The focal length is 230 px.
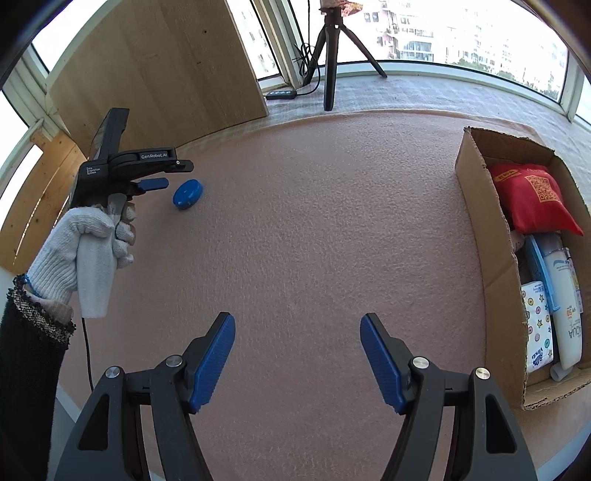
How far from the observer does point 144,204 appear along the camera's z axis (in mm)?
354

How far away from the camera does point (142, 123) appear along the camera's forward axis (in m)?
0.352

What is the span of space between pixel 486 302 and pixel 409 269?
3.25 inches

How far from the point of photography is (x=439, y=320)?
160 millimetres

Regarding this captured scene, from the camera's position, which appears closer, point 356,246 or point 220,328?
point 220,328

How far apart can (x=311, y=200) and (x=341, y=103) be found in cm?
23.1

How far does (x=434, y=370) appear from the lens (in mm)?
64

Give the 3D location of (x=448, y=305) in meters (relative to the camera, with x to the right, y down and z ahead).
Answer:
(0.132, 0.042, 0.162)

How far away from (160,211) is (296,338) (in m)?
0.300

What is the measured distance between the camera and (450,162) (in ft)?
0.721

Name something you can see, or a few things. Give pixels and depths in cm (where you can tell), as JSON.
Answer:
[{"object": "black tripod", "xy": [332, 48]}, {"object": "open brown cardboard box", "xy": [488, 237], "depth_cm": 14.6}, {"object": "white sunscreen tube", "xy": [565, 307]}, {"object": "star-patterned tissue pack", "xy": [537, 326]}, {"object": "red fabric pouch", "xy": [532, 200]}]

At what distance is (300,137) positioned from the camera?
30.3cm

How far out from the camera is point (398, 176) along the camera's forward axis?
230 mm

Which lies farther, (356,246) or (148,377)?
(356,246)

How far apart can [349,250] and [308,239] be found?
0.139 ft

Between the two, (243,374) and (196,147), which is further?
(196,147)

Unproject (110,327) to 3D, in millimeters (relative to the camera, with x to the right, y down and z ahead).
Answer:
(-290, 110, 254)

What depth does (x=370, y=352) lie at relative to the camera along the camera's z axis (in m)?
0.095
